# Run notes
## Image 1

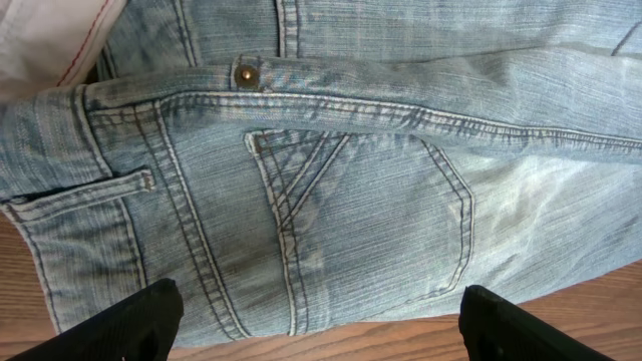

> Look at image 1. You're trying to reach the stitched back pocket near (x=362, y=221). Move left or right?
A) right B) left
A
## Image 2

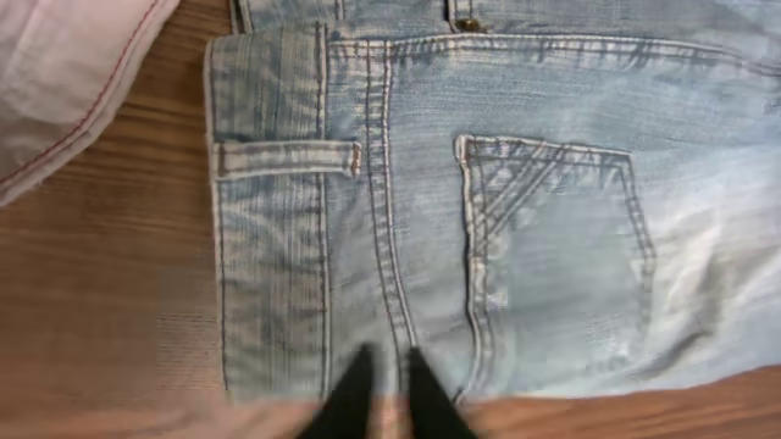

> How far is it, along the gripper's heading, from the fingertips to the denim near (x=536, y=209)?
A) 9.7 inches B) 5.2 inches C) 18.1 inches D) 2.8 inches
B
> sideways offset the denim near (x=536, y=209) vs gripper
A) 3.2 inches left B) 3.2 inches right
B
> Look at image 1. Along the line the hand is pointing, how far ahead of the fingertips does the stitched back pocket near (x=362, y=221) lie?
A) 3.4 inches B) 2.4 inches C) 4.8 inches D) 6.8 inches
A
